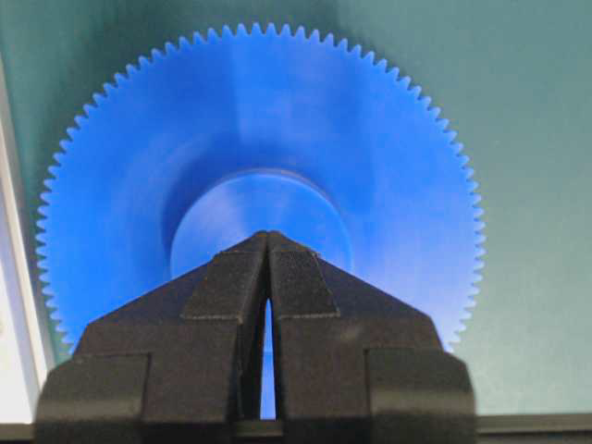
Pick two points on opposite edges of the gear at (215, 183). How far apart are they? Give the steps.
Physical size ~ 15.3 cm
Endpoints: (46, 182), (476, 186)
Apparent size = sqrt((476 - 46)**2 + (186 - 182)**2) = 430 px
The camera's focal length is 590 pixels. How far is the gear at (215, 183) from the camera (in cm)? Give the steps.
Distance = focal length * physical size / apparent size = 590 * 15.3 / 430 = 21.0 cm
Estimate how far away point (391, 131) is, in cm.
20.7
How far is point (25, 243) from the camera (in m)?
0.215
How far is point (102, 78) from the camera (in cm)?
21.1
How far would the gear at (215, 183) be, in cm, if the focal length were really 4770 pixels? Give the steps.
Distance = focal length * physical size / apparent size = 4770 * 15.3 / 430 = 169.7 cm
